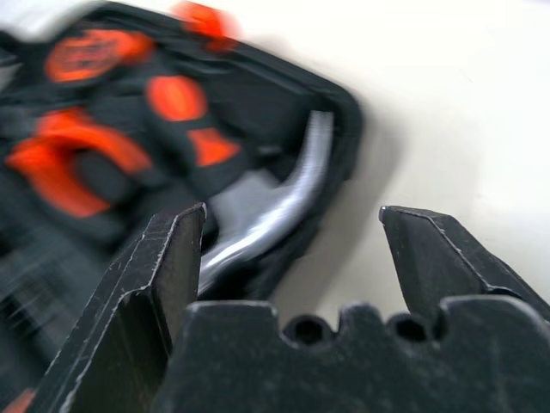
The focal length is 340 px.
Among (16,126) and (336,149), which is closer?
(336,149)

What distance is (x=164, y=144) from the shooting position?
0.177 meters

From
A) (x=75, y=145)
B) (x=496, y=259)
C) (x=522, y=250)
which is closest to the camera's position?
(x=496, y=259)

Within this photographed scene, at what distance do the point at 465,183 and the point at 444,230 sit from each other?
0.088 metres

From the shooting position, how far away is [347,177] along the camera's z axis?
0.489ft

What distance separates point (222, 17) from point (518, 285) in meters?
0.193

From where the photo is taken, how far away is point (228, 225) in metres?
0.148

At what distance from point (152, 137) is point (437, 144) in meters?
0.142

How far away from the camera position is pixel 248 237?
143mm

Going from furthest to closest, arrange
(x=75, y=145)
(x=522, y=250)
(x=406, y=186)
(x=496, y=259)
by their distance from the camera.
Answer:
(x=75, y=145)
(x=406, y=186)
(x=522, y=250)
(x=496, y=259)

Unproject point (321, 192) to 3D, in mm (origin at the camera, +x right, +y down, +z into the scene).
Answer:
(21, -5, 146)

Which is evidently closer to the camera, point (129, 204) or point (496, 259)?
point (496, 259)

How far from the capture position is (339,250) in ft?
0.488

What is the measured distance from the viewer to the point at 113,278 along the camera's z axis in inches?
2.49

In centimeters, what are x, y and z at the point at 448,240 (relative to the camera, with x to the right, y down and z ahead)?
(3.8, 0.8, 7.2)

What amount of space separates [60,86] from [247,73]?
0.122m

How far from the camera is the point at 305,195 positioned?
146 mm

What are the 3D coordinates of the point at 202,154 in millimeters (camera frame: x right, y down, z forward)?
(-34, -25, 167)

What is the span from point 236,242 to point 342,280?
47 mm

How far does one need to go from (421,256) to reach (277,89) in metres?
0.120

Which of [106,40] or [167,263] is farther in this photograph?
[106,40]

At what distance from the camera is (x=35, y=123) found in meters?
0.200

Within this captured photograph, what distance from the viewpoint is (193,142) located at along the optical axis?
17.1 centimetres
